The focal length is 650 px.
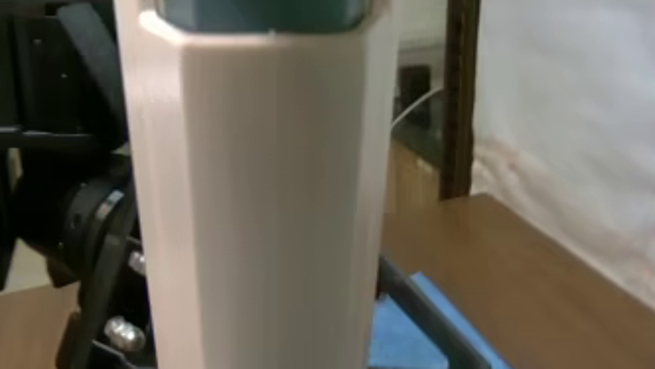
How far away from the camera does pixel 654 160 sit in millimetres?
687

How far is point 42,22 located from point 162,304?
0.215 meters

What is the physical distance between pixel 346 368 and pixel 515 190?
2.992 feet

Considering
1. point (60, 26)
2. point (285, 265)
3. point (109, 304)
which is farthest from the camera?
point (60, 26)

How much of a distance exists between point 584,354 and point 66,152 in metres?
0.558

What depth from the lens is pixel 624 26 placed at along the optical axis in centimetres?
70.6

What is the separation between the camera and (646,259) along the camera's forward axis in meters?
0.714

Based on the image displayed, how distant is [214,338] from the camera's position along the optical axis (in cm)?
6.1

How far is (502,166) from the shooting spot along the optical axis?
38.01 inches

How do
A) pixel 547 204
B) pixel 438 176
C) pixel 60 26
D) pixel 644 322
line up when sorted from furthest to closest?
1. pixel 438 176
2. pixel 547 204
3. pixel 644 322
4. pixel 60 26

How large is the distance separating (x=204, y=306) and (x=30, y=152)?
233 mm

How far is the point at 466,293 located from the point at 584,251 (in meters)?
0.159

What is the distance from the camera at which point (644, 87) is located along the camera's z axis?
2.269 feet

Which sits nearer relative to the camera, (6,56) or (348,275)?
(348,275)

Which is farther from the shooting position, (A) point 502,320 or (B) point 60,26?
(A) point 502,320

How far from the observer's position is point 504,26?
0.912 meters

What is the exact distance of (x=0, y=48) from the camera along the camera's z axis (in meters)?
0.246

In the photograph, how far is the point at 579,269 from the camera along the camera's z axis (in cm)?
79.9

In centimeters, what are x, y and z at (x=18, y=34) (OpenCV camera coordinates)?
(-12.0, -5.8, 24.6)

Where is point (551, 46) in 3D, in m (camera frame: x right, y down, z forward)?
(0.263, -0.161, 0.823)

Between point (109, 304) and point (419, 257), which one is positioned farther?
point (419, 257)

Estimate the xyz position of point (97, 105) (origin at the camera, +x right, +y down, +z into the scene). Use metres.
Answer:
(-0.093, -0.032, 0.257)
